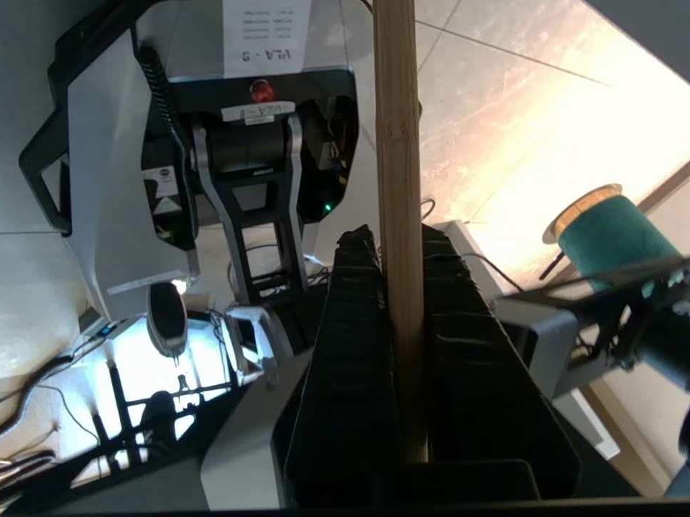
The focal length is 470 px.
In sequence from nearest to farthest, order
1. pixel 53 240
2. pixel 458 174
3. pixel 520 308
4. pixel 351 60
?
pixel 520 308, pixel 351 60, pixel 53 240, pixel 458 174

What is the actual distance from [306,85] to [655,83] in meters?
1.242

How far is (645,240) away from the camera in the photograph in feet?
5.313

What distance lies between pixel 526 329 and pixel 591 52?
3.328ft

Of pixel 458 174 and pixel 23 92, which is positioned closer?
pixel 23 92

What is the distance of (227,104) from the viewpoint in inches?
23.39

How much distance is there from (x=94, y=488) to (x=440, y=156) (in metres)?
1.121

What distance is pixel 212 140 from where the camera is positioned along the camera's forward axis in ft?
2.198

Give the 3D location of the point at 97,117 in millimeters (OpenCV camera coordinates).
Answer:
(-288, -164, 548)

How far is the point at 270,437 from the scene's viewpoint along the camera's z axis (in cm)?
33.0

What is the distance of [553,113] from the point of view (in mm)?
1288

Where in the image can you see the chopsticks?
(397, 144)

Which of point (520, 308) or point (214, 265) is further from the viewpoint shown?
point (214, 265)

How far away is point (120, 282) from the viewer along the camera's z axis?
77.6 centimetres

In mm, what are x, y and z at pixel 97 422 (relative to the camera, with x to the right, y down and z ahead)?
(-882, 584, 1663)

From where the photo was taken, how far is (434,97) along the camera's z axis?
1072mm

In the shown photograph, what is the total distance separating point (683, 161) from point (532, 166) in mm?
888

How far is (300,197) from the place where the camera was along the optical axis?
86.4 cm
